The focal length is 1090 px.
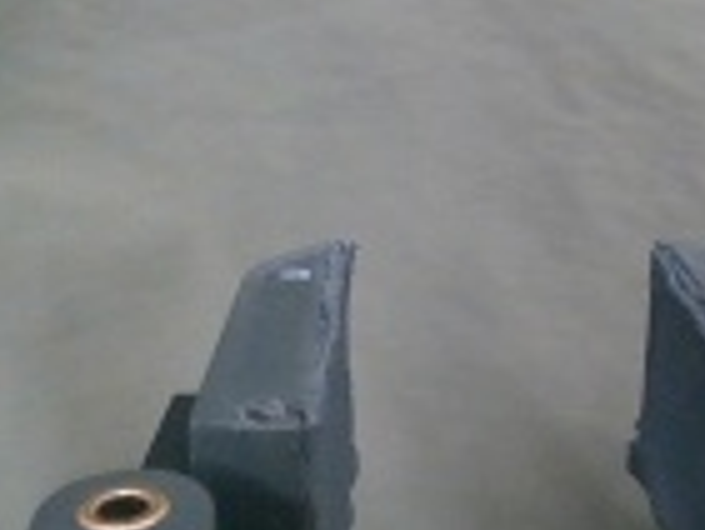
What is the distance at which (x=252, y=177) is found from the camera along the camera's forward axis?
18.2 centimetres

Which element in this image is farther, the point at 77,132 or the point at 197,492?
the point at 77,132

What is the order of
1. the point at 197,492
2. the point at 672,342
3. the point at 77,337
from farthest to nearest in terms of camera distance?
1. the point at 77,337
2. the point at 672,342
3. the point at 197,492

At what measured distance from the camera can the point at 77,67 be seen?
0.655ft

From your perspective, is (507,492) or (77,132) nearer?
(507,492)

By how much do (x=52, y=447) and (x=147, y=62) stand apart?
7.6cm

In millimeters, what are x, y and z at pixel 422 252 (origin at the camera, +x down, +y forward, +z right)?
(-2, 169, 11)

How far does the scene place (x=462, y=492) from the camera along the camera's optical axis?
0.471 ft

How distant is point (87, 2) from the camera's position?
207mm

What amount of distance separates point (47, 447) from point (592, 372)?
7.8 centimetres

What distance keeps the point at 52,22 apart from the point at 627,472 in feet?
0.438

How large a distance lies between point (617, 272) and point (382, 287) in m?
0.036

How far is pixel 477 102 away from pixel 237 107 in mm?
42

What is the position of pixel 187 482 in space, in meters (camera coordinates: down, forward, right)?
(0.014, 0.072, -0.011)

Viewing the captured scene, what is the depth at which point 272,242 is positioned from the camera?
0.175 meters

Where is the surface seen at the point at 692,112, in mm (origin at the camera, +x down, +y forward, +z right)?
(-25, 175, 56)

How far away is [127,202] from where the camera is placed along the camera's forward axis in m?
0.182

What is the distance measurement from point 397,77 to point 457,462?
7.3cm

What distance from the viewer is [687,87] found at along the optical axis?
0.582ft

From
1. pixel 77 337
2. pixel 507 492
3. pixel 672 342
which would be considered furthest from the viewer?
pixel 77 337

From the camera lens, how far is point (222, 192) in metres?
0.182

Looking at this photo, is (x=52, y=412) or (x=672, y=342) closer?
(x=672, y=342)

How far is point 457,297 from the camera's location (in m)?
0.164
